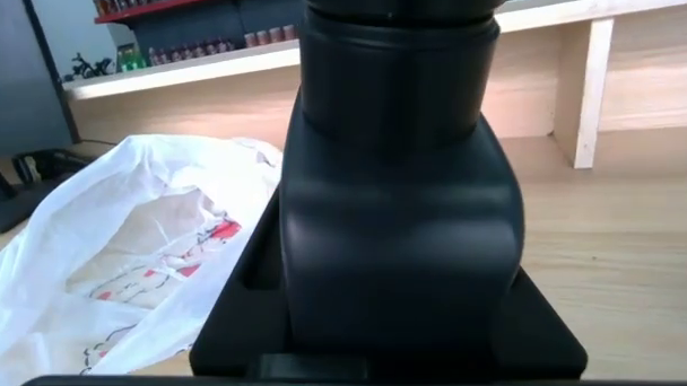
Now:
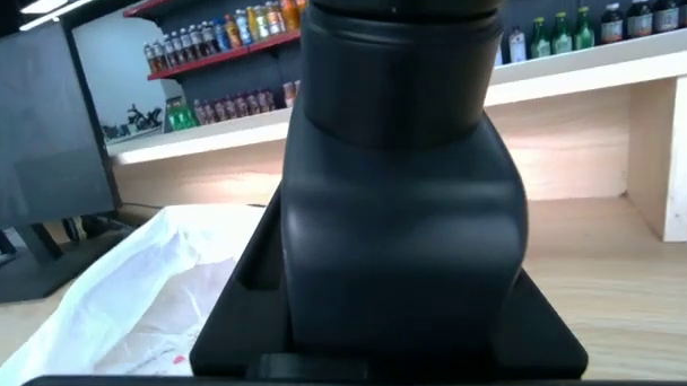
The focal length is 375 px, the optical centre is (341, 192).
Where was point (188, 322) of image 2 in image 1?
[157, 245]
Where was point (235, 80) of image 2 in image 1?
[193, 27]
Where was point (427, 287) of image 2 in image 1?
on the gripper
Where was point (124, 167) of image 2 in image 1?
[82, 102]
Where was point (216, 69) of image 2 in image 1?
[171, 15]
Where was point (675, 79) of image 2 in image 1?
[590, 24]
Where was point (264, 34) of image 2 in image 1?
out of view
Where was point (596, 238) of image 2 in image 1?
[523, 169]
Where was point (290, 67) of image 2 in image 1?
[253, 17]
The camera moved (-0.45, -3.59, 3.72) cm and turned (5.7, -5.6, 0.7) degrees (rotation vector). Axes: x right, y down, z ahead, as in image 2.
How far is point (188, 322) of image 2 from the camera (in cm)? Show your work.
In image 1: (157, 245)
Lens distortion: small
With the camera's turn undone = (157, 245) rotated by (-5.7, 5.6, -0.7) degrees = (198, 283)
Shift in y = 283 - 322 = -39 px
Pixels from centre = 283 - 192 = 91 px
Depth = (focal length · move down - pixels from centre · move ahead) / shift = (375 · (-3.59) - 91 · 3.72) / (-39) = (-1346.25 - 338.52) / (-39) = -1684.77 / (-39) = 43.2 cm
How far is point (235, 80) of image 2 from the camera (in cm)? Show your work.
In image 1: (193, 27)
Lens distortion: small
With the camera's turn undone = (193, 27) rotated by (-5.7, 5.6, -0.7) degrees = (237, 76)
Shift in y = 76 - 80 = -4 px, too small to triangulate
Estimated depth ≈ 232.8 cm
